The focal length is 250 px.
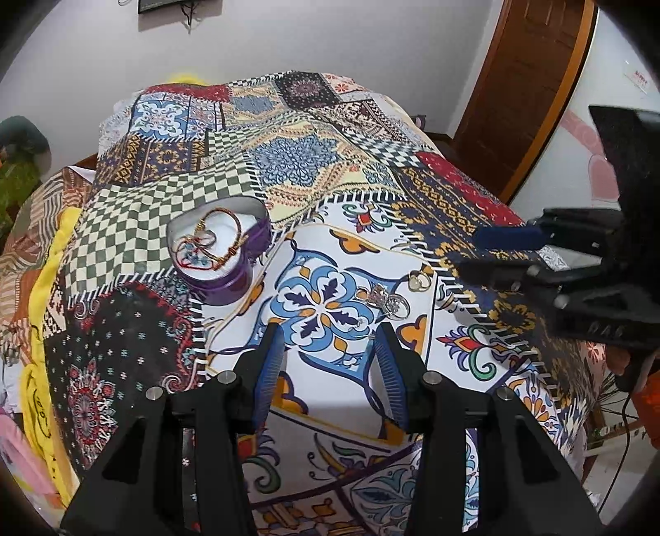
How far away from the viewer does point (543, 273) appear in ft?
0.317

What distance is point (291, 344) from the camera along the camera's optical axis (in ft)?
0.470

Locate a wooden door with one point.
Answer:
(528, 83)

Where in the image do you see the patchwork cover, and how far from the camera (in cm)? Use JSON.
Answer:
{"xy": [314, 165], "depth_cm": 30.8}

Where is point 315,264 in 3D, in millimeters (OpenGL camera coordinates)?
(-11, 1, -187)

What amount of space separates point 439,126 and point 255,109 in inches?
74.83

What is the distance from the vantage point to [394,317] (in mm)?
162

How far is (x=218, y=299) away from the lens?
0.191m

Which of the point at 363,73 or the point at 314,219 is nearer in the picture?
the point at 314,219

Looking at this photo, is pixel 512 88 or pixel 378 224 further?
pixel 512 88

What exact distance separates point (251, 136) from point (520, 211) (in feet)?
4.144

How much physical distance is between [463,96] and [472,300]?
2255 millimetres

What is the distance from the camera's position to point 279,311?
6.45 inches

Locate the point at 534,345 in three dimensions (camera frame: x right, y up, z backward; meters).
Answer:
(0.138, -0.054, -0.124)

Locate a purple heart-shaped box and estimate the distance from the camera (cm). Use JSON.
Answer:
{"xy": [223, 264], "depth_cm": 18.1}

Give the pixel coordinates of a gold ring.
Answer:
(419, 281)

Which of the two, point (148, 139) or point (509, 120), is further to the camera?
point (509, 120)

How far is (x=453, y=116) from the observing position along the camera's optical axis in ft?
5.788

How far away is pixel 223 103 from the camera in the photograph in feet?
1.655

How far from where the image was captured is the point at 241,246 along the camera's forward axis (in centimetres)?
19.0

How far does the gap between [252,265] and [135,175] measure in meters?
0.290
